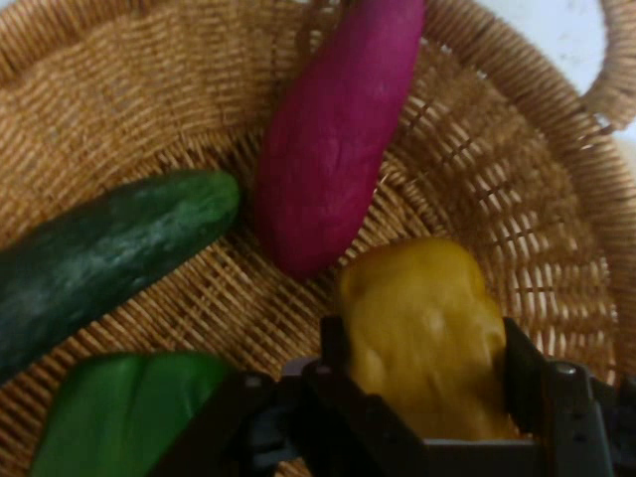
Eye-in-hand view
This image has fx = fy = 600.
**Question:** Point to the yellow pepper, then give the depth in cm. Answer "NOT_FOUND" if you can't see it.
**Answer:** (426, 337), 16.1 cm

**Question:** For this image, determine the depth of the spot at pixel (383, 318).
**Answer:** roughly 16.4 cm

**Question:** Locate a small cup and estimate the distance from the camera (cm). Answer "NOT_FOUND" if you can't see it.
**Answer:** NOT_FOUND

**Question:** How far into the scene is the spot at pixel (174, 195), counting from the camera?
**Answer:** roughly 21.6 cm

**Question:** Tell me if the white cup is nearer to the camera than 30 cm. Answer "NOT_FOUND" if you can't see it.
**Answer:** NOT_FOUND

